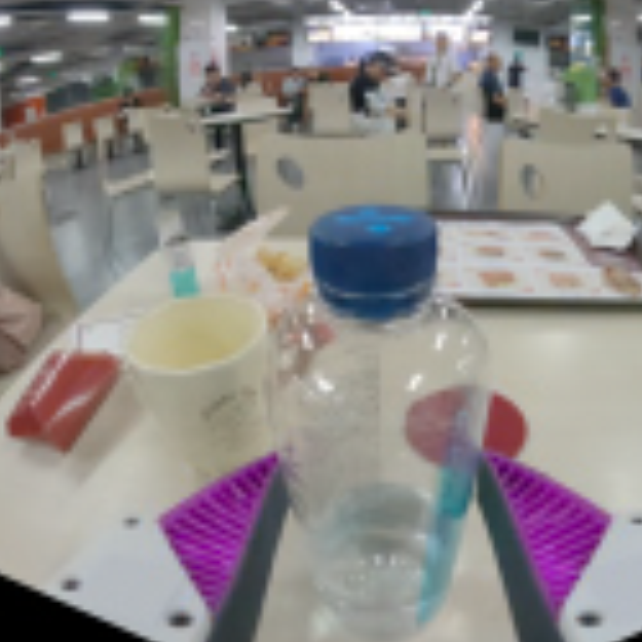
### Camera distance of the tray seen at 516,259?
535 mm

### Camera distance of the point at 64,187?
5218 mm

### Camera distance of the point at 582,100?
1957 mm

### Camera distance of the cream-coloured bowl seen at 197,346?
316 mm

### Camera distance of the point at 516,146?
726 mm

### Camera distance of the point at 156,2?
5676 mm

